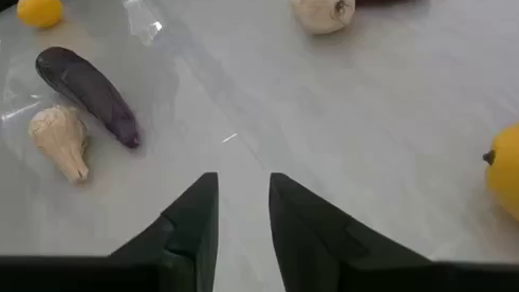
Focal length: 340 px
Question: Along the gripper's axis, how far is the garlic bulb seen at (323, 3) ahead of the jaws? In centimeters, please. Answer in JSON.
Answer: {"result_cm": 15.4}

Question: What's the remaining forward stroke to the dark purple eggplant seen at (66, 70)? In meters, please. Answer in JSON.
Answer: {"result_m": 0.194}

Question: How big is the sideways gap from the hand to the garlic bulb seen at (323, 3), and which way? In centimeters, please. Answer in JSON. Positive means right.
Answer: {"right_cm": 6.5}

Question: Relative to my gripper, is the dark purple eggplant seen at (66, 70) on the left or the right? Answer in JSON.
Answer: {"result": "left"}

